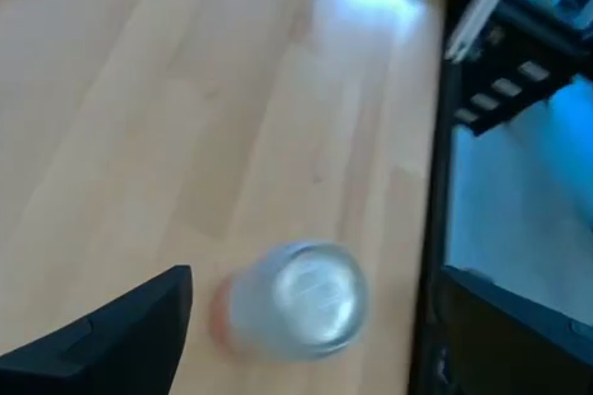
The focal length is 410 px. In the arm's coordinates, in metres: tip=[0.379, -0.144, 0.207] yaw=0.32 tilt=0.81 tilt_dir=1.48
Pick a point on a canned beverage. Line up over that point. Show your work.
Canned beverage: at (294, 301)
Spot straight below the gripper: (170, 339)
Gap right in the image ≈ 0.039 m
Gap up in the image ≈ 0.010 m
Image right, in the arm's axes = (cos(yaw), sin(yaw)) = (cos(0.32), sin(0.32)) = (0.949, 0.315)
Image up, in the arm's axes = (-sin(yaw), cos(yaw)) = (-0.315, 0.949)
Move = gap right × image right + gap up × image up = 0.039 × (0.949, 0.315) + 0.010 × (-0.315, 0.949) = (0.034, 0.022) m
Goal = tip + move = (0.379, -0.144) + (0.034, 0.022) = (0.413, -0.122) m
Length of the move = √(0.034² + 0.022²) = 0.040 m
Already lined up (within 0.02 m)? 0.040 ≥ 0.02, so no
